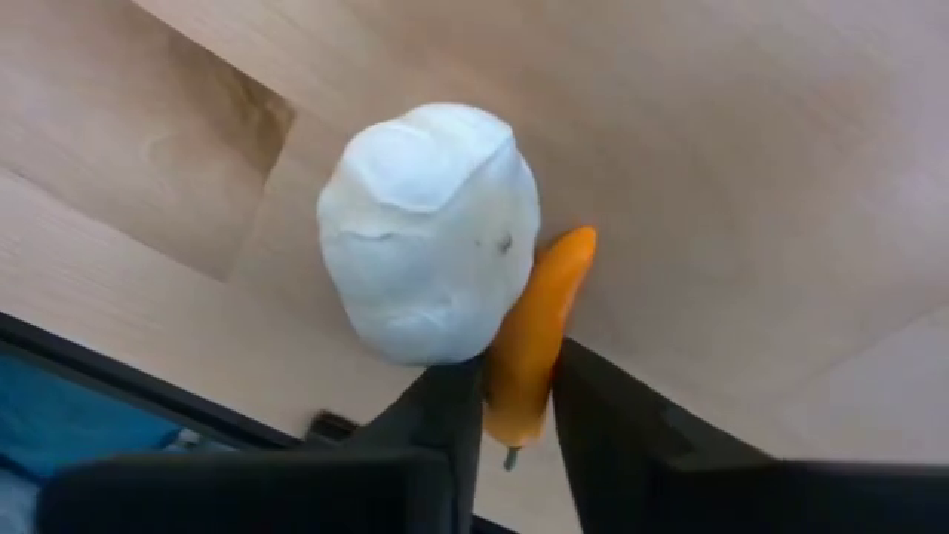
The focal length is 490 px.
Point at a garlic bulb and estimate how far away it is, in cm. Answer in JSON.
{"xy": [426, 205], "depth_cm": 6.0}
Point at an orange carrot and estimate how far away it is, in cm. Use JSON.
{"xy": [525, 347], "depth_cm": 9.0}
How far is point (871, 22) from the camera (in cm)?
6.7
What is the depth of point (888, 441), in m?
0.117
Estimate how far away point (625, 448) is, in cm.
6.9
